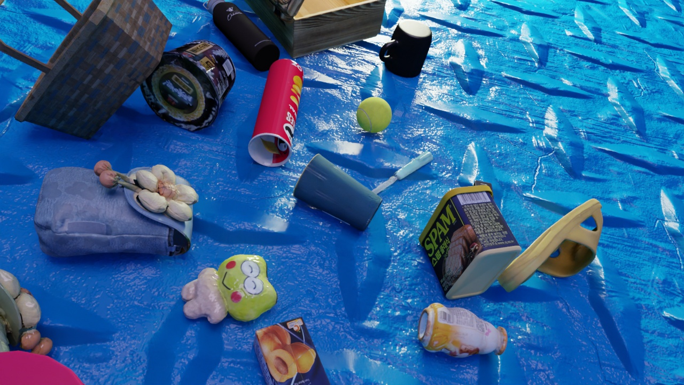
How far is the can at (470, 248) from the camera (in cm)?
69.2
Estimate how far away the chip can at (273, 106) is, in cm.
85.8
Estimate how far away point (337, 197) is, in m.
0.712
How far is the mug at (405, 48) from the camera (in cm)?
105.2
